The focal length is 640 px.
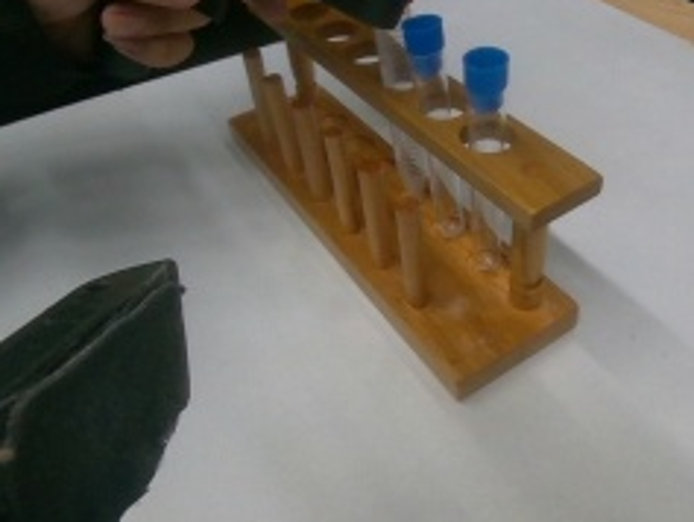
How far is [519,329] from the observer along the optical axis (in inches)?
10.42

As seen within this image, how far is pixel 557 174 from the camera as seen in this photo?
225 mm

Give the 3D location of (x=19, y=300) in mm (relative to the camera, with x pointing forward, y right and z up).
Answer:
(339, -161, -19)

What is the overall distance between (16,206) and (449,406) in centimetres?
28.4

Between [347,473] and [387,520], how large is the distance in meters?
0.03

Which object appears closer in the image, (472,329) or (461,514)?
(461,514)

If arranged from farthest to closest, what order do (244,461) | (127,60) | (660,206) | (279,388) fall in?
1. (660,206)
2. (127,60)
3. (279,388)
4. (244,461)

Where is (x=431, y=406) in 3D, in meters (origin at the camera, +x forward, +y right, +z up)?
(0.262, 0.036, -0.060)

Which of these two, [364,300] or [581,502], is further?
[364,300]

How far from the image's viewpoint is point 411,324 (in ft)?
0.91

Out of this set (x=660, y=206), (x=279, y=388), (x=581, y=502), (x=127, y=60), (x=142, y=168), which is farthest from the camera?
(x=142, y=168)

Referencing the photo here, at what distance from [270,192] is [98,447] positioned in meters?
0.31

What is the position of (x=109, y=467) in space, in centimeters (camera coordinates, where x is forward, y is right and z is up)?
(7.4, -2.6, -2.3)

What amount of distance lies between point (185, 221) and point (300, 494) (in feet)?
0.59

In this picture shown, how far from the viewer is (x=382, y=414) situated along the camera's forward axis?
10.33 inches

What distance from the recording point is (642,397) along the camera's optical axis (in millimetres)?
250

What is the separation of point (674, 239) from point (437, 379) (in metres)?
0.15

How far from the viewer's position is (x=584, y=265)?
305mm

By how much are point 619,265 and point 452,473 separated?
138mm

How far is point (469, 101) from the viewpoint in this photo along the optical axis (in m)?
0.23

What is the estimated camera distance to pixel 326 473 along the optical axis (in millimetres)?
248

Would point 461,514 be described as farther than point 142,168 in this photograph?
No

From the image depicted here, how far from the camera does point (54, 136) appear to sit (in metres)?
0.45
